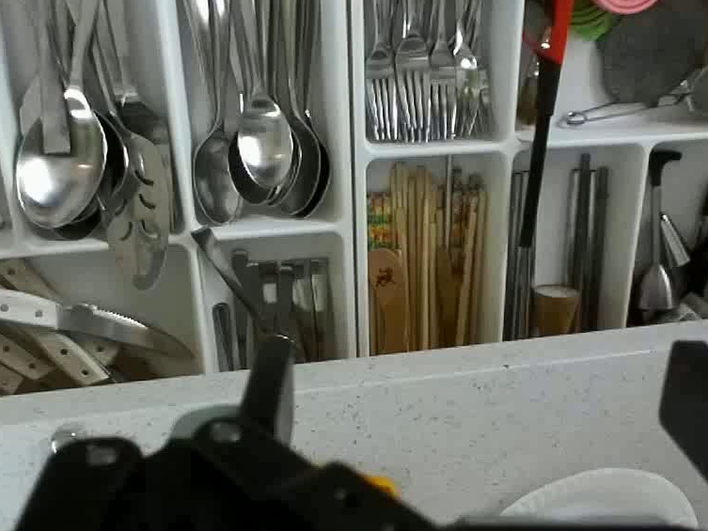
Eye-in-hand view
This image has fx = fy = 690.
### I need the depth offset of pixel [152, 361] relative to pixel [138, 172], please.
77 millimetres.

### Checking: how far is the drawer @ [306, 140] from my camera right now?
530 millimetres.

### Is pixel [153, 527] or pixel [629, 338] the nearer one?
Pixel [153, 527].

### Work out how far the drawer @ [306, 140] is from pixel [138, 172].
126 millimetres.

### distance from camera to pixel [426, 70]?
534 millimetres.

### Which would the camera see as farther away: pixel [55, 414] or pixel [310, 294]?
Pixel [310, 294].

